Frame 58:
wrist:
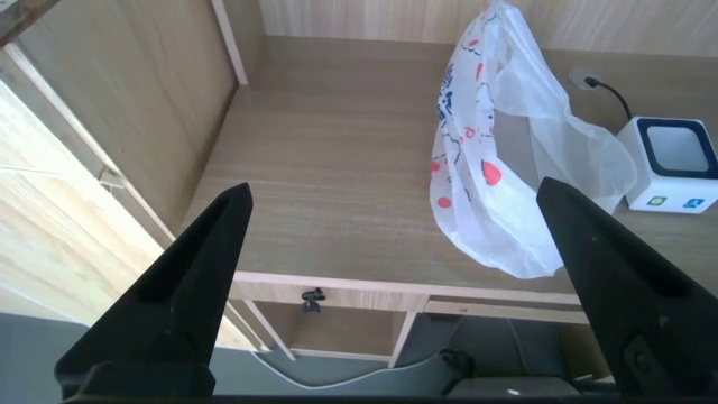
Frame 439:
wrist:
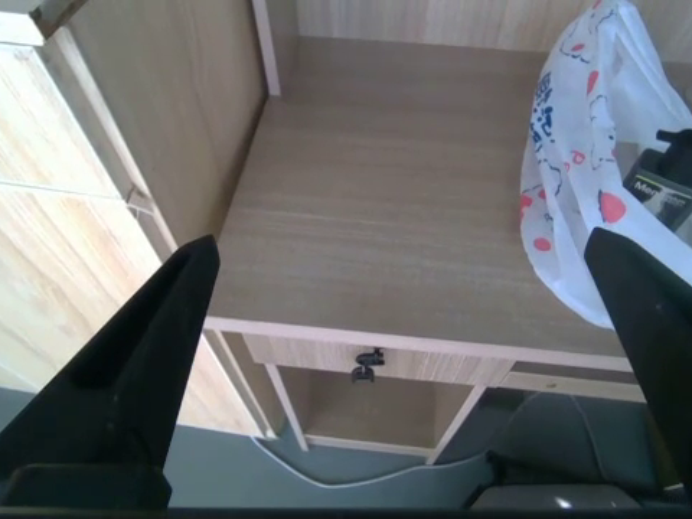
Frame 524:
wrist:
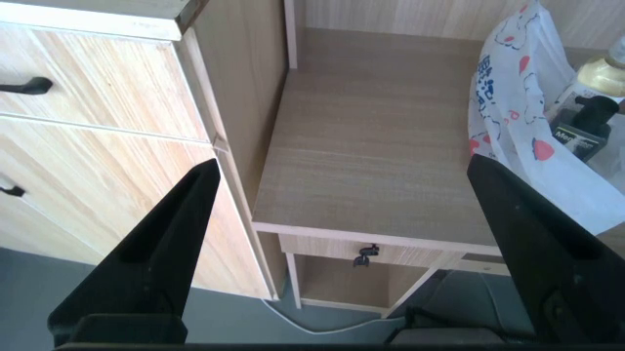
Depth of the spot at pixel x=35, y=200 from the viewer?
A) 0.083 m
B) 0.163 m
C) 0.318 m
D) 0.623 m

D) 0.623 m

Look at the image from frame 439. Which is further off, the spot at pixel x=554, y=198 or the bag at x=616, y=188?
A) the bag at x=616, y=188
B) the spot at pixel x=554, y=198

B) the spot at pixel x=554, y=198

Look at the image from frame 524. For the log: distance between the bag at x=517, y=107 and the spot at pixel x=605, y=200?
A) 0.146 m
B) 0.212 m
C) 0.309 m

A) 0.146 m

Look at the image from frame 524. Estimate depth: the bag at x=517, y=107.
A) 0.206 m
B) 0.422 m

B) 0.422 m

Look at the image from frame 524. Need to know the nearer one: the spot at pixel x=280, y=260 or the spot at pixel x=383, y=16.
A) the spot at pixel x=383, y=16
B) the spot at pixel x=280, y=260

A) the spot at pixel x=383, y=16

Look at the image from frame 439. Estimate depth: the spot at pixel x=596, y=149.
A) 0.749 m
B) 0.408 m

B) 0.408 m

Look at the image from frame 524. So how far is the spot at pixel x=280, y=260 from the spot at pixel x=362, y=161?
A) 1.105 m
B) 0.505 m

B) 0.505 m

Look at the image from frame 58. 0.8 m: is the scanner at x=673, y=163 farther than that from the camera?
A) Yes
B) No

B) No

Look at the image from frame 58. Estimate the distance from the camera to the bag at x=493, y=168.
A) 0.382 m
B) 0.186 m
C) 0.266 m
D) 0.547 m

A) 0.382 m

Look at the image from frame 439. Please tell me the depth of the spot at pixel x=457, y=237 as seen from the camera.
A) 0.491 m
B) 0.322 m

A) 0.491 m

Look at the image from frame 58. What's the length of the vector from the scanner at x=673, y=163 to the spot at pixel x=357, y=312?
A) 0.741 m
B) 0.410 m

A) 0.741 m

